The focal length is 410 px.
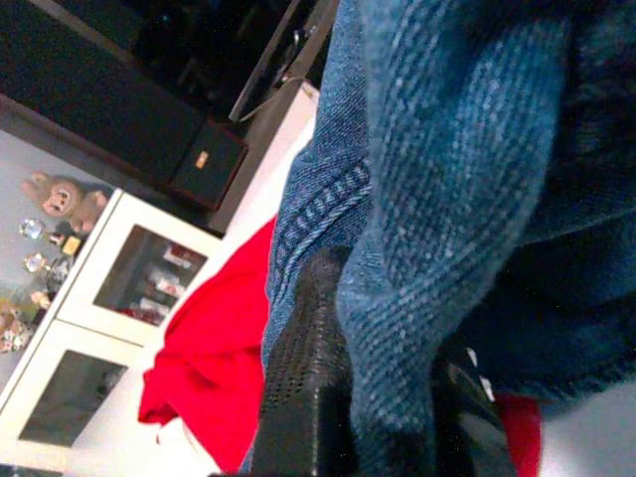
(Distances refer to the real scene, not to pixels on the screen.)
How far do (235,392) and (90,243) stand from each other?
0.852 metres

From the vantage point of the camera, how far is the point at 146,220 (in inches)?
43.45

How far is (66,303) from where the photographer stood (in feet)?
3.371

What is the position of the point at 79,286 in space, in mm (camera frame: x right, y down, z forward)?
(-618, 124, 1038)

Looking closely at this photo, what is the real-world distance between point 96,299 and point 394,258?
1.202 metres

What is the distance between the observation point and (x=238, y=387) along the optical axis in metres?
0.374

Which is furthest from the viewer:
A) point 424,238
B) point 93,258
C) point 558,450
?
point 93,258

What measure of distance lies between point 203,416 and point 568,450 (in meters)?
0.321

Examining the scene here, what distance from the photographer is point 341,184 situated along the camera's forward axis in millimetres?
108

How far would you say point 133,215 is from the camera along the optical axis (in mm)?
1083

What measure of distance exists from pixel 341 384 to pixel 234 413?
342mm

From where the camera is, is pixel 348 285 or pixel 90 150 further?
pixel 90 150

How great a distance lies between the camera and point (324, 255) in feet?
0.301

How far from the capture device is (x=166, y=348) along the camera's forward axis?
541 millimetres

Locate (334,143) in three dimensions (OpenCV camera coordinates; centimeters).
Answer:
(0.4, -2.6, 11.2)

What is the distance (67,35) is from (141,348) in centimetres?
82.8

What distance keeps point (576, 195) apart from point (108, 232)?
1160mm

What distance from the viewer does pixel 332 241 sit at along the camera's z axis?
11.0cm

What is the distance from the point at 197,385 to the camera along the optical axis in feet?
1.425

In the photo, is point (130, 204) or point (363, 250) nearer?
point (363, 250)

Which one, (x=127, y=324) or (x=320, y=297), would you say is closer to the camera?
(x=320, y=297)

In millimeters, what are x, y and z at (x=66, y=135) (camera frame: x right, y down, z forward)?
(-651, -263, 1032)

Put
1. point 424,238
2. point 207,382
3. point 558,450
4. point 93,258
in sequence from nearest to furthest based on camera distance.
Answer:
point 424,238 → point 558,450 → point 207,382 → point 93,258
